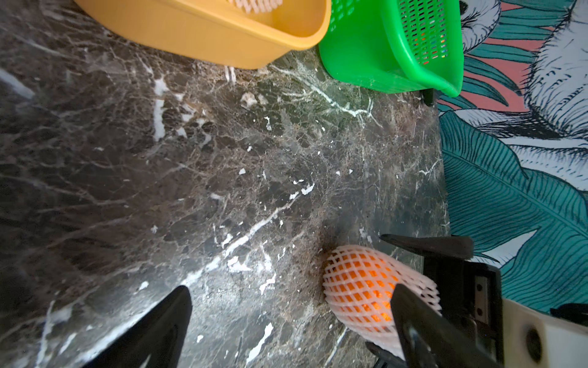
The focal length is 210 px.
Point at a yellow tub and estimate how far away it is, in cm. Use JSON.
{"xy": [205, 29], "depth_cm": 10.8}
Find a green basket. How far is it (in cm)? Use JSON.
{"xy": [403, 54], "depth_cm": 16.5}
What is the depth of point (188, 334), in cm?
13.9
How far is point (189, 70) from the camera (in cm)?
14.9
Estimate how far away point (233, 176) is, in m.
0.17
